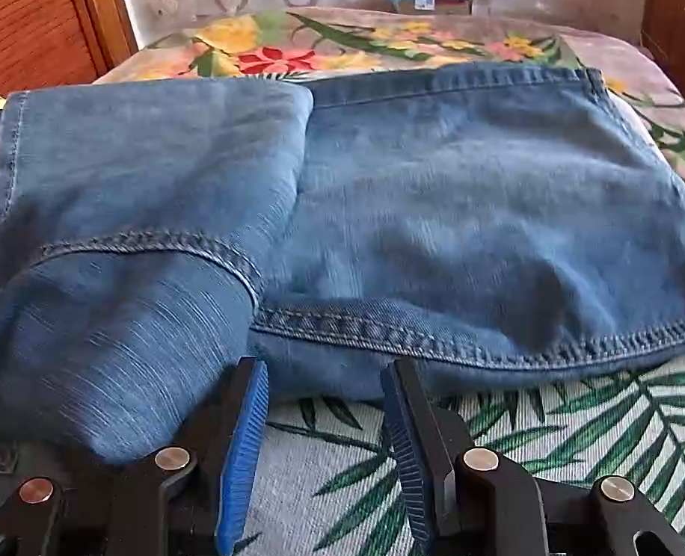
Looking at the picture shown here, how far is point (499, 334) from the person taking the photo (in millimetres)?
174

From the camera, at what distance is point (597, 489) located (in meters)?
0.068

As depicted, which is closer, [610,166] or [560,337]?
[560,337]

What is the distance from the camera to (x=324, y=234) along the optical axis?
0.678ft

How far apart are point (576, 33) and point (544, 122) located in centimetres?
115.2

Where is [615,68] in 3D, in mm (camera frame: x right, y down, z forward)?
(667, -496, 908)

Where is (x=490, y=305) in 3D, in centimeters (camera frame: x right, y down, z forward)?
(5.9, 1.1, 18.1)

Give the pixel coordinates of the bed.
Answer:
[591, 457]

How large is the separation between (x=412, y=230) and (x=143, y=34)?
92.14 inches

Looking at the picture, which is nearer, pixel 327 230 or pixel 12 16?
pixel 327 230

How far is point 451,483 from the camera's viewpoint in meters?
0.075

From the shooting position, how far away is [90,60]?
3.546 ft

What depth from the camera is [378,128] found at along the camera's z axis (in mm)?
273

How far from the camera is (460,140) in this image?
259mm

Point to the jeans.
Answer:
[479,211]

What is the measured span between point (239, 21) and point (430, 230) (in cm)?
123.4

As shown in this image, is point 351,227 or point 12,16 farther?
point 12,16

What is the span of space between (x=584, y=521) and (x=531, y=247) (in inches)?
5.61

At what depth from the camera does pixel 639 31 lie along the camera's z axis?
4.916 ft
